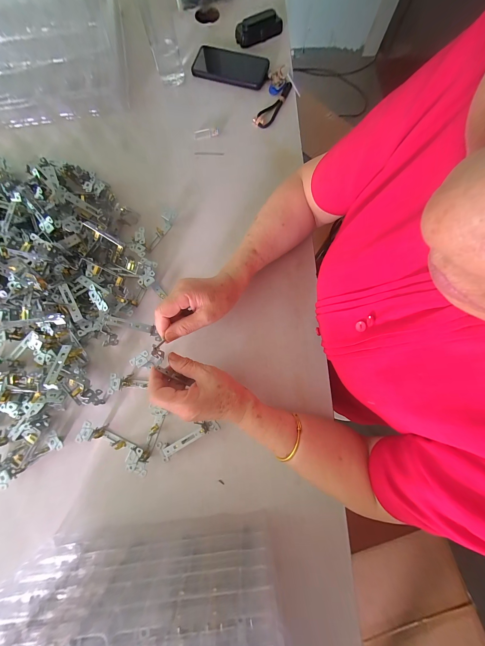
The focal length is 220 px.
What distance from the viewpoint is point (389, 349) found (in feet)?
0.721

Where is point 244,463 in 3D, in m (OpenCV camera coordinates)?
(0.004, 0.228, 0.350)

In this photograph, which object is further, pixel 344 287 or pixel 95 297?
pixel 95 297

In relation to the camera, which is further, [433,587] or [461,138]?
[433,587]

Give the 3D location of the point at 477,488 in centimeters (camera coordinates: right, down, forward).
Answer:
(19.5, 13.8, 17.9)

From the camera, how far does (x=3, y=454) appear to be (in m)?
0.352

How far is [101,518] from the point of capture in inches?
13.41

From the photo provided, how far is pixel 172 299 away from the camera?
285mm

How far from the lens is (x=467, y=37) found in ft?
0.501

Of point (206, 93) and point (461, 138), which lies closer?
point (461, 138)

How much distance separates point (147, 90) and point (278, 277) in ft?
1.709

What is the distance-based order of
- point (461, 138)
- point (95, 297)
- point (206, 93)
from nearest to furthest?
1. point (461, 138)
2. point (95, 297)
3. point (206, 93)

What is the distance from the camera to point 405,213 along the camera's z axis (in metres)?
0.199

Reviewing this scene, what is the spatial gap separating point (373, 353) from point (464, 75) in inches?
8.86

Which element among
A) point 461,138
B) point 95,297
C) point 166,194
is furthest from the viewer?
point 166,194

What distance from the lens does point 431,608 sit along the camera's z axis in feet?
1.747

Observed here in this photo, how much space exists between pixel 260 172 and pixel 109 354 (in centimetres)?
47.5

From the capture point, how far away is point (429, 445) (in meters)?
0.219

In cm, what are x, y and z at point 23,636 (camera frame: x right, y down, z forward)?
(-22.3, 32.0, 22.0)

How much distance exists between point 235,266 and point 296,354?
18.7 centimetres

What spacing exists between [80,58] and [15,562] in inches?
35.23

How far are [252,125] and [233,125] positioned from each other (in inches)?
1.68

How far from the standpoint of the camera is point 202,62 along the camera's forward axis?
0.501m
